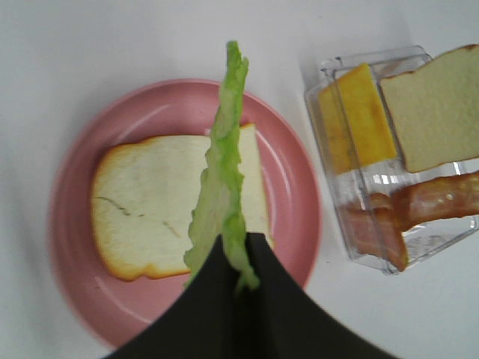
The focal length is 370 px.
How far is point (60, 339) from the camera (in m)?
0.247
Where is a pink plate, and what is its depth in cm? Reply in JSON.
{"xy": [117, 308], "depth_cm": 25.9}
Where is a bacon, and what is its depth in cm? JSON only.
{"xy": [441, 197], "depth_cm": 39.2}
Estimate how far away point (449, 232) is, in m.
0.378
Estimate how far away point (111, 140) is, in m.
0.272
